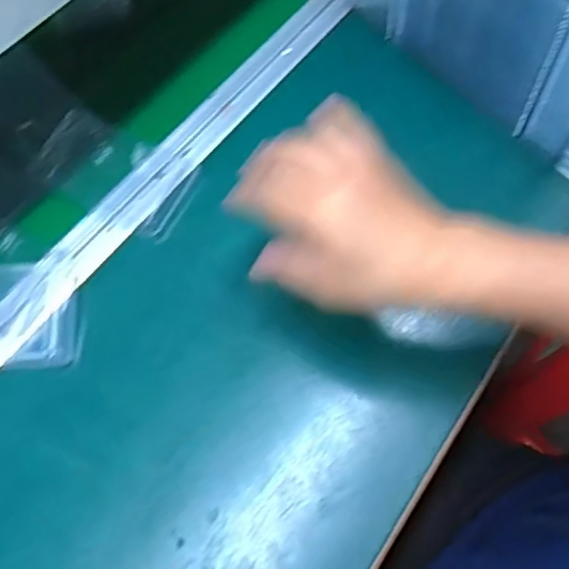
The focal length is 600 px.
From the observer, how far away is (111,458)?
44.0 centimetres

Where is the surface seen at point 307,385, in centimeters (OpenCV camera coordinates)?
(1.9, 7.3, 45.1)

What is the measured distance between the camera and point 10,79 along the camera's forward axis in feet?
1.761

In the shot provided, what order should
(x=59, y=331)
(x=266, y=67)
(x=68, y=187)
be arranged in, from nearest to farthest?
1. (x=59, y=331)
2. (x=68, y=187)
3. (x=266, y=67)

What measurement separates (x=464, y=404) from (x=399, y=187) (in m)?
0.175

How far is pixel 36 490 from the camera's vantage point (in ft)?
1.425

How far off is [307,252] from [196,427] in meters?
0.164

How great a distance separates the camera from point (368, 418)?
0.439m

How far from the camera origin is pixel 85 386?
45.7 cm

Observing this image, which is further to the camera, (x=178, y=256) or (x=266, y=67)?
(x=266, y=67)

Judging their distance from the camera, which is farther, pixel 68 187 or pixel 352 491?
pixel 68 187

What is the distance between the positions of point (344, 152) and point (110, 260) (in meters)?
0.223

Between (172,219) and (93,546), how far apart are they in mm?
240

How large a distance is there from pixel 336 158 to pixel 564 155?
0.246m

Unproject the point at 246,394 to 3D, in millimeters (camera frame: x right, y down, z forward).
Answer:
(-26, 78, 453)

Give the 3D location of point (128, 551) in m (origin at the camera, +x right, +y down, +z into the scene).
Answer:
(-0.099, 0.172, 0.419)

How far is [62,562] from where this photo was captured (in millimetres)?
420

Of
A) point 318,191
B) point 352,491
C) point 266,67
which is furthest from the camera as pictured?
point 266,67

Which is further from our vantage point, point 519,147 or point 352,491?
point 519,147

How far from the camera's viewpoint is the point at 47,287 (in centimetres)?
49.0

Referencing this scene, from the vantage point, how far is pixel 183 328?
0.474m

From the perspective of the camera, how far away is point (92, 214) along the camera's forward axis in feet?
1.692
